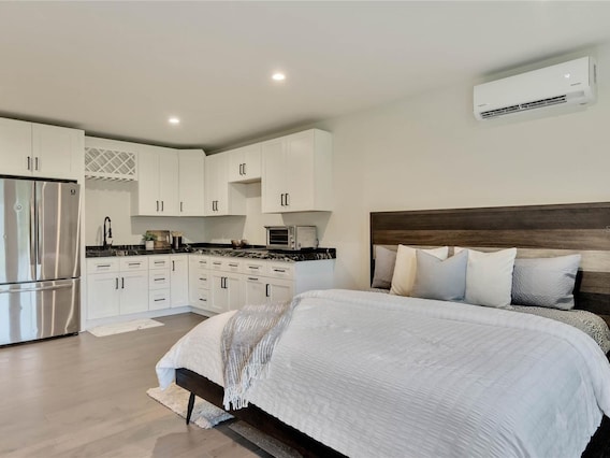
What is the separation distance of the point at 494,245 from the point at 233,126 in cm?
322

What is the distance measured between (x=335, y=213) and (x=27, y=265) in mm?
3355

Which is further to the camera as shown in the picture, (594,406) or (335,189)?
(335,189)

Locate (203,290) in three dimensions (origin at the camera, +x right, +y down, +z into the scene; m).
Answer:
(-1.38, 0.84, 5.49)

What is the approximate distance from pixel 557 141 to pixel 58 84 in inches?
158

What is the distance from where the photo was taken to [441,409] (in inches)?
55.5

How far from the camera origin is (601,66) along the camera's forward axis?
283 centimetres

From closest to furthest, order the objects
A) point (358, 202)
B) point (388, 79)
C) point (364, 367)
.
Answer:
point (364, 367)
point (388, 79)
point (358, 202)

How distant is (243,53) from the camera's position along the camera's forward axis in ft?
9.44

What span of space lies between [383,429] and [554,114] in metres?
2.69

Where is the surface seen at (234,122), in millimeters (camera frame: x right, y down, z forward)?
(-822, -1246, 4730)

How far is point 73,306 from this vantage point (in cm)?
461

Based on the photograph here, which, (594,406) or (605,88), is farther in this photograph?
(605,88)

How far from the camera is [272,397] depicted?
191 cm

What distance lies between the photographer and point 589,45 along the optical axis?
2.83 meters

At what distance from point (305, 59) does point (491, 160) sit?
171cm

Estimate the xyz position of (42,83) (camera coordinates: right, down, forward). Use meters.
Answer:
(-2.21, -1.22, 3.39)

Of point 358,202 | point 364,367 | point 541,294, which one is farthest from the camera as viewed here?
point 358,202

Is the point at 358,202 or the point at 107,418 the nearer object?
the point at 107,418

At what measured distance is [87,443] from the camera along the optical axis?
2.27 meters

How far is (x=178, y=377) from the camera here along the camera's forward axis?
2.52m

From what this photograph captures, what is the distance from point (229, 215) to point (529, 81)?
13.5 feet

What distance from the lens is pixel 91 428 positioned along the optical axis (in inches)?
95.9
